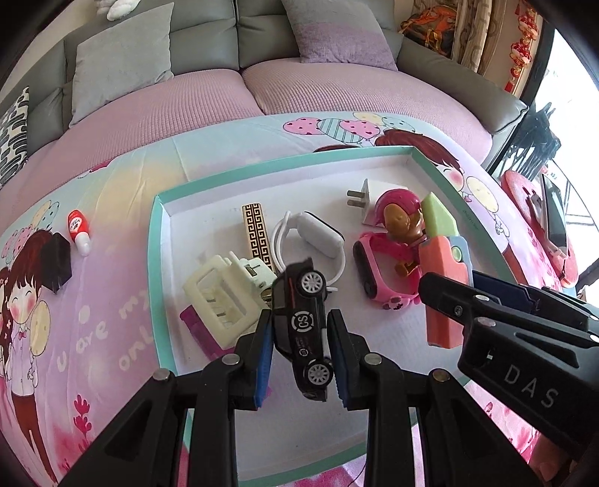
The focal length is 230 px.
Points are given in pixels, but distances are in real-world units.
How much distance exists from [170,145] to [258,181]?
17.3 cm

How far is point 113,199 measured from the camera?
0.677 ft

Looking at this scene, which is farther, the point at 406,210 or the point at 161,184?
the point at 161,184

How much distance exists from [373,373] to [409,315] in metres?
0.109

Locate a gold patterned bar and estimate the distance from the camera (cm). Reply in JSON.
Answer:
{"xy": [258, 232], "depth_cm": 16.5}

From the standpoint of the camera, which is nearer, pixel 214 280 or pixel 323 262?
pixel 214 280

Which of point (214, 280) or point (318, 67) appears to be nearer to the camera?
point (214, 280)

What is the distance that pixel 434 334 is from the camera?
116 mm

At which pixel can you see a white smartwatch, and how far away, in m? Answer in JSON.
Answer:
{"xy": [318, 239], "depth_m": 0.165}

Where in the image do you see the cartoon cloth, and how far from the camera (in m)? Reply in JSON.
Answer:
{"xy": [112, 337], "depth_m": 0.138}

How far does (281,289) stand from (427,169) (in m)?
0.234

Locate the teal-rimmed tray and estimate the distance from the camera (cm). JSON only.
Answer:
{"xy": [154, 262], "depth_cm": 14.7}

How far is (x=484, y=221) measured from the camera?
0.699 feet

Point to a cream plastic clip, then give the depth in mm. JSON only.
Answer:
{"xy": [221, 295], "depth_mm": 133}

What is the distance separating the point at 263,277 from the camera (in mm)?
137

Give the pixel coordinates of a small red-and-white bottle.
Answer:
(78, 232)

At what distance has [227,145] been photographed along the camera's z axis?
257 mm

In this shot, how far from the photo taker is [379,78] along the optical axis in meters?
0.493

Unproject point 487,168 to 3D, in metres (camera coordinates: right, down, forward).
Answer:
(0.769, -0.363, 0.645)

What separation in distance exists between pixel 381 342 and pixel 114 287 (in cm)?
22.9

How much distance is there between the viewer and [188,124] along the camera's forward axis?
32.2 centimetres

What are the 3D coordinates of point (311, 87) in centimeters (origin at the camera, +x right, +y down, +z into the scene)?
(2.9, -37.3, 40.1)

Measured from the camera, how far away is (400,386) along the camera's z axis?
6.0cm
